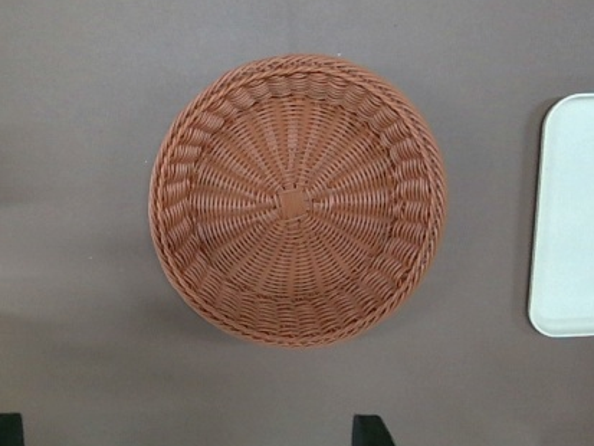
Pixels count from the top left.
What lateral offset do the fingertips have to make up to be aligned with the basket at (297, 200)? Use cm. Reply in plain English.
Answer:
Centering the tool tip on the basket at (297, 200) calls for a sideways translation of 8.1 cm to the right.
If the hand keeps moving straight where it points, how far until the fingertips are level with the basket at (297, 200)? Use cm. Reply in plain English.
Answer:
For the fingertips to be even with the basket at (297, 200), the arm must advance 43.8 cm.
